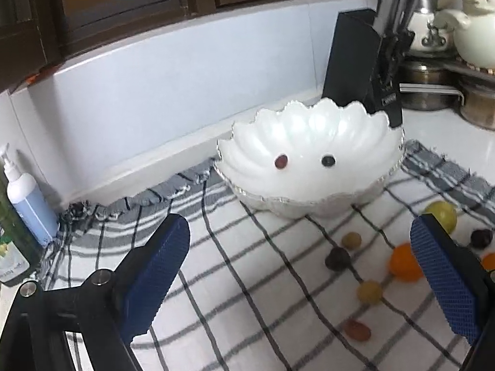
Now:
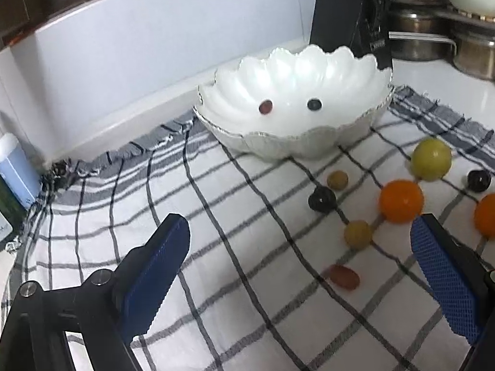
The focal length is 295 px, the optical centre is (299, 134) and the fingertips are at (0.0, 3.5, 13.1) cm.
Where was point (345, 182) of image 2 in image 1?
[358, 242]
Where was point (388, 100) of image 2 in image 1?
[400, 161]
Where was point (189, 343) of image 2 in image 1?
out of view
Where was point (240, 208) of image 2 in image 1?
[260, 264]
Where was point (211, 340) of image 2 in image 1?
out of view
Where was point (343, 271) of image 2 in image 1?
[356, 325]
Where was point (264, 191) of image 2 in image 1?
[282, 248]
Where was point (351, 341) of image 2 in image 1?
out of view
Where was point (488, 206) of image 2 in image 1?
[488, 263]
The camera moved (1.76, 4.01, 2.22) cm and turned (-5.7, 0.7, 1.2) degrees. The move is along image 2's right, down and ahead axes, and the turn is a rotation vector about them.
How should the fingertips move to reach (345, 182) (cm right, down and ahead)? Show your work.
In image 1: (358, 242)
Lens distortion: too large to triangulate
Depth ~ 31.6 cm
Right of the camera = (x - centre x) * depth / focal length = (345 - 299) * 31.6 / 295 = 4.9 cm
Down from the camera = (y - centre y) * depth / focal length = (182 - 134) * 31.6 / 295 = 5.1 cm
From the fingertips = (right, down, depth) - fingertips = (4.9, 5.1, 31.6) - (0.0, 3.5, 13.1) = (4.9, 1.6, 18.5) cm
Is that point where the fingertips would close? no
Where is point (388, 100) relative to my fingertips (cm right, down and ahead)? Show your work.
In image 1: (400, 161)
Lens distortion: too large to triangulate
Depth ~ 35.2 cm
Right of the camera ~ 11.0 cm
Down from the camera ~ -4.2 cm
From the fingertips = (right, down, depth) - fingertips = (11.0, -4.2, 35.2) - (0.0, 3.5, 13.1) = (11.0, -7.7, 22.1) cm
Is that point where the fingertips would close? no
